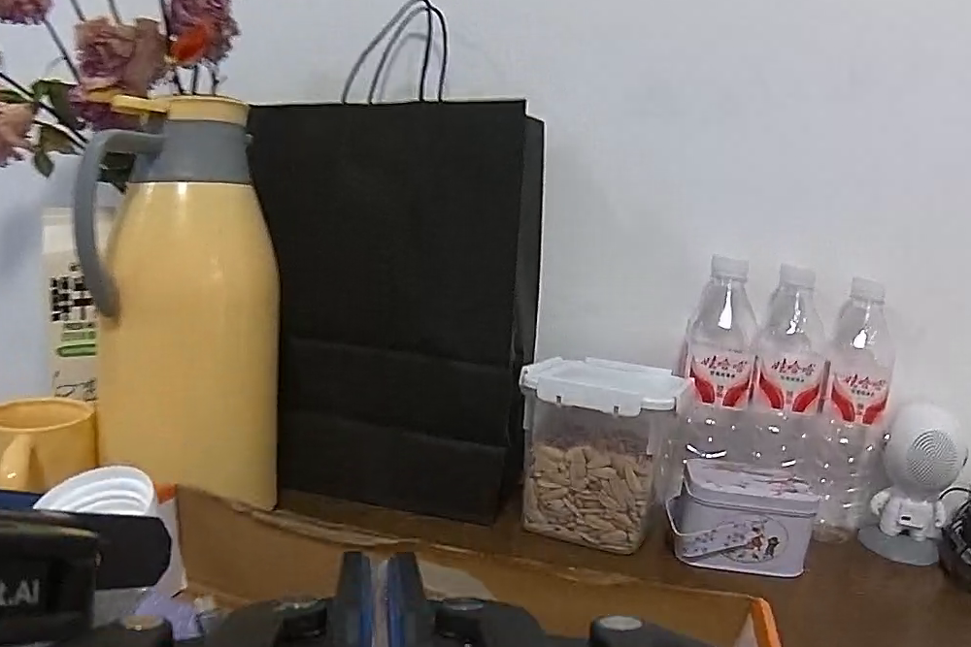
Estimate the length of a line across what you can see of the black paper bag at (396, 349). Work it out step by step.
Physical size ≈ 32.1 cm
Edges: (396, 104), (396, 506)
Size in the image = 506 - 104 = 402 px
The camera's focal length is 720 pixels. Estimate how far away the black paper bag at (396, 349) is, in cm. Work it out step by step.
Depth = focal length · physical size / size in the image = 720 · 32.1 / 402 = 57.5 cm
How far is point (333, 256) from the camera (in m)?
0.577
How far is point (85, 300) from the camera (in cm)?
59.6
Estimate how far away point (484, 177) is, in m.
0.509
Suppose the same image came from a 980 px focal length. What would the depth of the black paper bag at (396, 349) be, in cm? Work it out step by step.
Depth = focal length · physical size / size in the image = 980 · 32.1 / 402 = 78.3 cm
